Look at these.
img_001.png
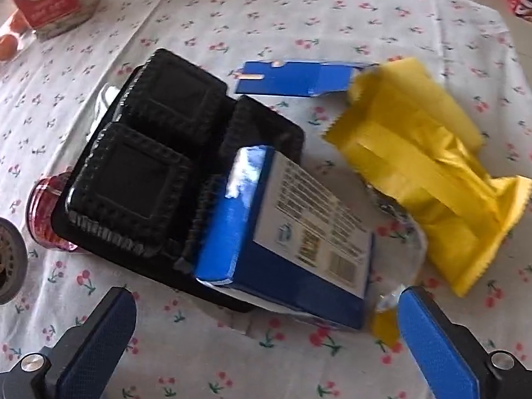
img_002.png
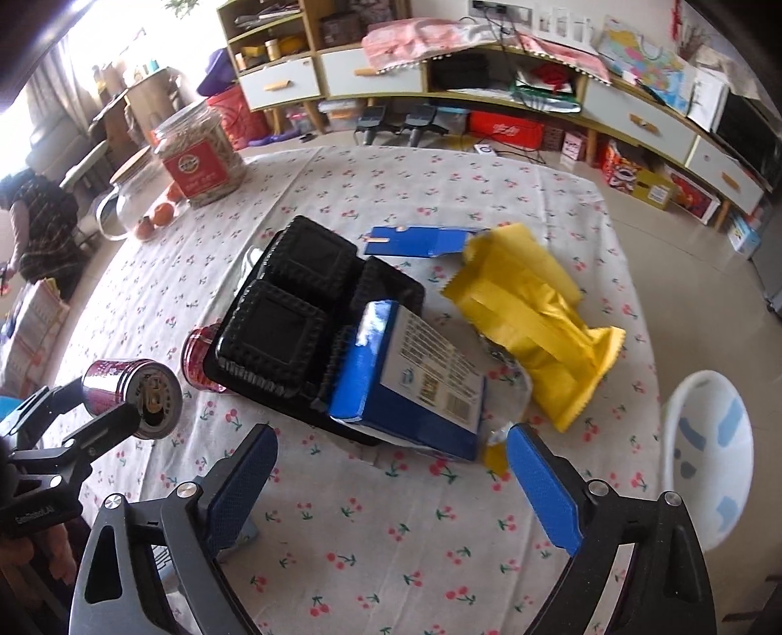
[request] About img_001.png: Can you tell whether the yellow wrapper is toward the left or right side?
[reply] right
